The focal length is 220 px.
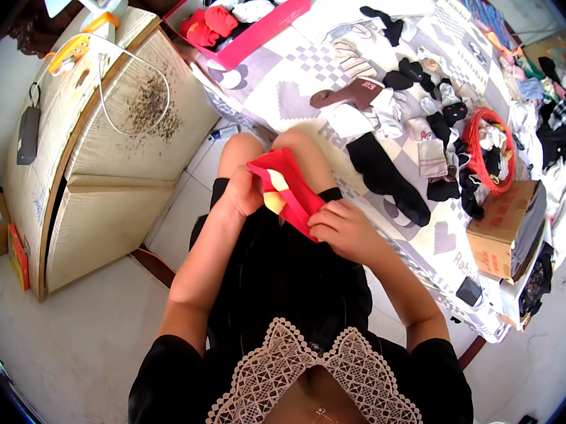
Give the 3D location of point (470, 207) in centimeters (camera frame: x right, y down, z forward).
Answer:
(59.4, -1.2, 50.1)

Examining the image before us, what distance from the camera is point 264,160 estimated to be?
14.53 inches

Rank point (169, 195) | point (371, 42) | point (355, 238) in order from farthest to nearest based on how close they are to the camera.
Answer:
1. point (169, 195)
2. point (371, 42)
3. point (355, 238)

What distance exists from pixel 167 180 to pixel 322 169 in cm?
63.0

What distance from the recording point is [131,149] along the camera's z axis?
44.2 cm

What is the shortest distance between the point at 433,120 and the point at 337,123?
0.907ft

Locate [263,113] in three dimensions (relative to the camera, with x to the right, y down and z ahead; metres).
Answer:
(-0.047, -0.235, 0.481)

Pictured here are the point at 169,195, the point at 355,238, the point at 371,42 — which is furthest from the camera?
the point at 169,195

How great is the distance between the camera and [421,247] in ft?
1.721

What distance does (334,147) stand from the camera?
1.598ft

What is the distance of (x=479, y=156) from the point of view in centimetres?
41.7

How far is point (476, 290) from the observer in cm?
55.7

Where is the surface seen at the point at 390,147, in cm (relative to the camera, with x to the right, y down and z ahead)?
(26.9, -16.2, 48.1)

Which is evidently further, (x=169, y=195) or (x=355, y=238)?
(x=169, y=195)

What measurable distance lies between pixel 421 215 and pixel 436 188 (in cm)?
9.3

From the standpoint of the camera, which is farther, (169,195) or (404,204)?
(169,195)

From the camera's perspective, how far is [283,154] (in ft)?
1.249

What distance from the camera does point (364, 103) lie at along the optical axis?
440 mm

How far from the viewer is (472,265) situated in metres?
0.526

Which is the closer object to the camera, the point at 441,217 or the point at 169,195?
the point at 441,217

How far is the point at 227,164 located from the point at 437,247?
0.615 metres

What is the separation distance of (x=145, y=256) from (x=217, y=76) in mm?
865

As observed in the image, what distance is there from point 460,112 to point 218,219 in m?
0.729
